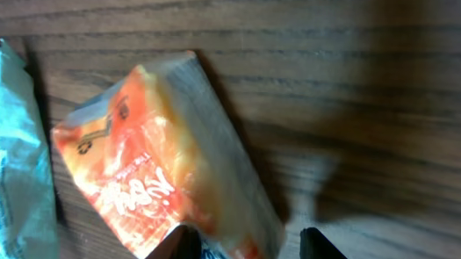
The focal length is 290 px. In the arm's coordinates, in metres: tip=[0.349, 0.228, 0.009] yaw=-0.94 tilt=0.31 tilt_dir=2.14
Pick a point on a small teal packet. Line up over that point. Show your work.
Small teal packet: pixel (16, 216)
Spot straight below the gripper: (254, 241)
Error right in the image ≈ -0.116 m
Error up in the image ≈ -0.018 m (measured in the arm's xy plane; from this camera angle, the point appears above the landing spot)
Image right, in the arm's axes = (cos(yaw), sin(yaw)) = (cos(-0.94), sin(-0.94)) = (0.590, -0.808)
Image up, in the arm's axes = (-sin(yaw), cos(yaw)) = (0.808, 0.590)
Move = error right × image right + error up × image up = -0.116 × (0.590, -0.808) + (-0.018) × (0.808, 0.590) = (-0.083, 0.083) m
Target = tip + move = (0.349, 0.228) + (-0.083, 0.083) = (0.266, 0.311) m
Length of the move = √((-0.083)² + 0.083²) = 0.117 m
Lined up already (within 0.02 m)? 0.117 ≥ 0.02, so no
